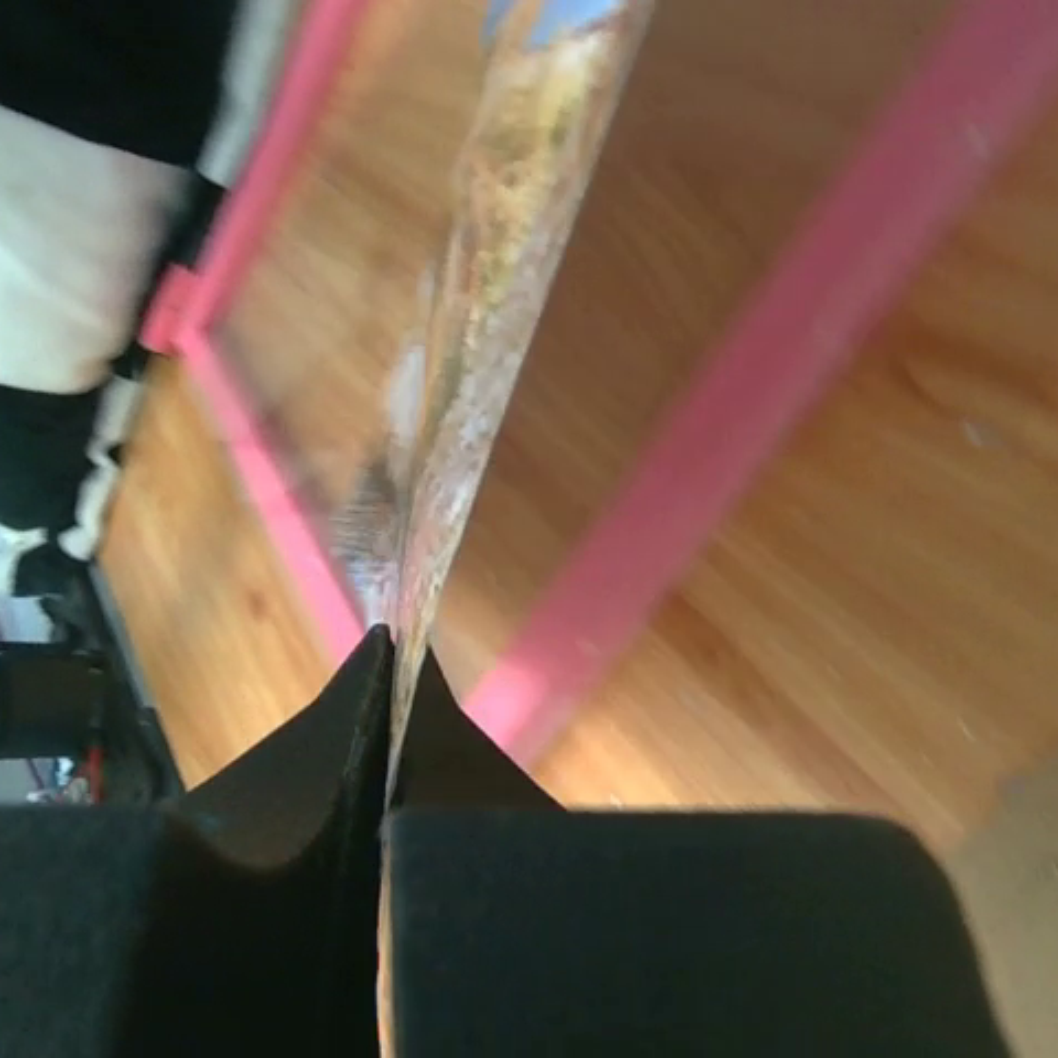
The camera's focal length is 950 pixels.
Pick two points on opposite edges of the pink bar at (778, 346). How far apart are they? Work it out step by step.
True span ≈ 2.8 cm
Edge pixels: (742, 318), (825, 383)
Span in the image = √((825 - 742)² + (383 - 318)²) = 105 px
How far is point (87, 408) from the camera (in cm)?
59.1
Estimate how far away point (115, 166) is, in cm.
49.9
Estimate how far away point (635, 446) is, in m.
0.29
